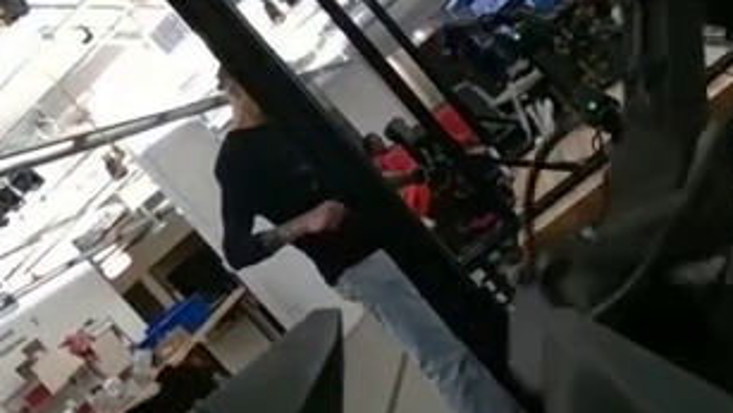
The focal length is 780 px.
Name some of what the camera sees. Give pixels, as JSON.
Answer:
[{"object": "person", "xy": [335, 266]}]

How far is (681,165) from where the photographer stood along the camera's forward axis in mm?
417

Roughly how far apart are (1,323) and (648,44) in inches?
211.90

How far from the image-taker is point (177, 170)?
5.321 m

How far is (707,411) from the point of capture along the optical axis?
74mm

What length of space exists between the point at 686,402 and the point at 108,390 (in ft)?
14.603

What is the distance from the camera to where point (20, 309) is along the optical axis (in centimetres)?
519.8

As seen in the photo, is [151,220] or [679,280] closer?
[679,280]

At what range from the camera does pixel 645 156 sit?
44.4cm

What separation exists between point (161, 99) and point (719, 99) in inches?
156.97

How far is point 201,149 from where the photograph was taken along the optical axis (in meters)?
5.344

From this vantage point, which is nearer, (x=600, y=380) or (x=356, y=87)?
(x=600, y=380)

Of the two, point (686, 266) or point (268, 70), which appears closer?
point (686, 266)

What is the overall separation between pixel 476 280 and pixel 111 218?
5144mm

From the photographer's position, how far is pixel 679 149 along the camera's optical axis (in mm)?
426

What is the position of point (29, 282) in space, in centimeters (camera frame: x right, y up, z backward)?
(-227.2, -51.5, -525.4)

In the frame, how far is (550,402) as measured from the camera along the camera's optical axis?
101 millimetres

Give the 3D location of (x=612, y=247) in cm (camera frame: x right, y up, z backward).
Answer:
(12.2, -2.0, -38.0)
